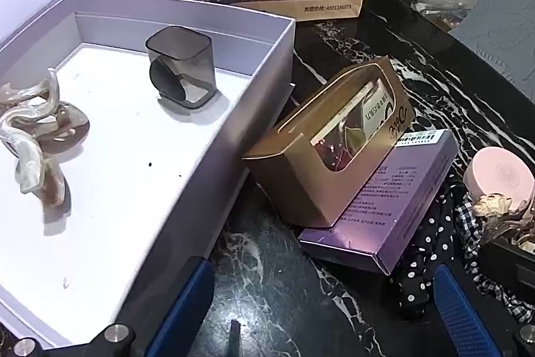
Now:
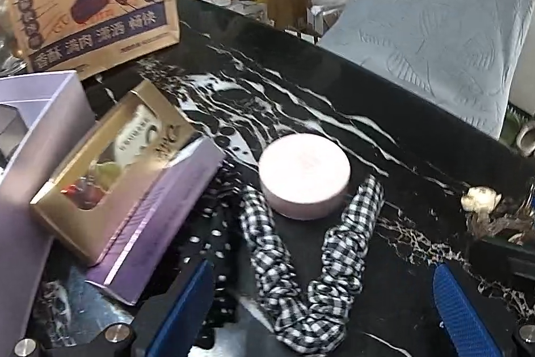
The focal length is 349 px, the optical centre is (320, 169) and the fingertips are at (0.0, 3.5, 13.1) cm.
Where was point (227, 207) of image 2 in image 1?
[452, 197]
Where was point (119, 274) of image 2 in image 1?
[386, 243]
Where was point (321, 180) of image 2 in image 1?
[516, 192]
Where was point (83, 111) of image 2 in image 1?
[288, 63]
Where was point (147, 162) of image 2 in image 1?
[382, 137]
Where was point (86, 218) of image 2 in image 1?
[329, 179]
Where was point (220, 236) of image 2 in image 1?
[450, 222]
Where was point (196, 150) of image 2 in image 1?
[441, 140]
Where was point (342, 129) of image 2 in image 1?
[515, 148]
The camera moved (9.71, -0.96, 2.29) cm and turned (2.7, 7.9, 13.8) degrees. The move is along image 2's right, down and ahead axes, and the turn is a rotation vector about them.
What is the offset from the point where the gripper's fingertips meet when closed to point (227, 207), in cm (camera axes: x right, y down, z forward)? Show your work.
Match in image 1: (452, 197)
Lens distortion: small
Without the rotation = (452, 197) rotated by (-2.7, -7.9, -13.8) degrees = (405, 186)
Shift in x = 405 - 227 = 178 px
Pixels from centre = 405 - 320 = 85 px
Depth = (focal length * move right - pixels from centre * move ahead) / shift = (349 * 9.71 - 85 * 2.29) / 178 = (3388.79 - 194.65) / 178 = 3194.14 / 178 = 17.9 cm
Right of the camera: about -4.9 cm
Down from the camera: about 2.1 cm
Offset = (right, down, depth) - fingertips = (-4.9, 2.1, 17.9) - (0.0, 3.5, 13.1) = (-4.9, -1.4, 4.8) cm
Between the fingers? no
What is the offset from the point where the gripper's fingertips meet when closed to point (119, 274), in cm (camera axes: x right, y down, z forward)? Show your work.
Match in image 1: (386, 243)
Lens distortion: too large to triangulate
Estimated depth: about 11.9 cm
Right of the camera: about -8.1 cm
Down from the camera: about 4.2 cm
Offset = (right, down, depth) - fingertips = (-8.1, 4.2, 11.9) - (0.0, 3.5, 13.1) = (-8.1, 0.7, -1.2) cm
Between the fingers? no
